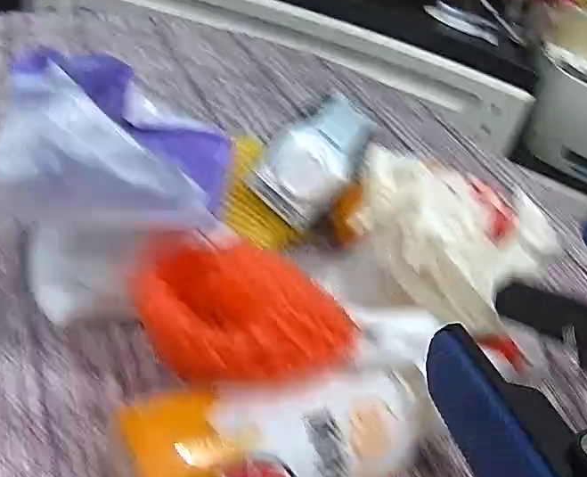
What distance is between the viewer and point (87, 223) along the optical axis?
0.601 ft

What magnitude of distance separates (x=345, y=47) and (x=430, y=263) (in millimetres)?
556

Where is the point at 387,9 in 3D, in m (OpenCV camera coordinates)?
(0.138, -0.310, 0.703)

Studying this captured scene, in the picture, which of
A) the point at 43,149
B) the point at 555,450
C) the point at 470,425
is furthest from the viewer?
the point at 43,149

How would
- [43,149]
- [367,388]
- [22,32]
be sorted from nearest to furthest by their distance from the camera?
1. [43,149]
2. [367,388]
3. [22,32]

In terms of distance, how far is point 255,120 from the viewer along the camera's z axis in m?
0.45

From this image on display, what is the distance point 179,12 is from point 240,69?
299 mm

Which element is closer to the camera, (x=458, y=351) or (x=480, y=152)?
(x=458, y=351)

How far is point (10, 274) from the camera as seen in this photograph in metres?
0.26

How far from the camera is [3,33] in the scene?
0.45 metres

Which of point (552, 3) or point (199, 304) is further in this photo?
point (552, 3)

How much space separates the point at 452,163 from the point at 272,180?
23.2 centimetres

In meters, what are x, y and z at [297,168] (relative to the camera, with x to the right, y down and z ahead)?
(0.003, -0.039, 0.305)

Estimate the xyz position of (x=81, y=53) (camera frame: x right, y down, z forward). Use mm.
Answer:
(-194, -171, 459)

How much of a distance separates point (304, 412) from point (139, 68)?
0.38 metres

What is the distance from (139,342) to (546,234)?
0.711 ft

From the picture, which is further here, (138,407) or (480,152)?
(480,152)

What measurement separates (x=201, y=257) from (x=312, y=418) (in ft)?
0.23

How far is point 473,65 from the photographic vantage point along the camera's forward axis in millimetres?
703

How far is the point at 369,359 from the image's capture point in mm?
205

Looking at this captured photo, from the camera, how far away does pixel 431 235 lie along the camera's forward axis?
23.3cm

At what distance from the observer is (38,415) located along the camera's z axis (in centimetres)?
20.9

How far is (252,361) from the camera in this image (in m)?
0.18
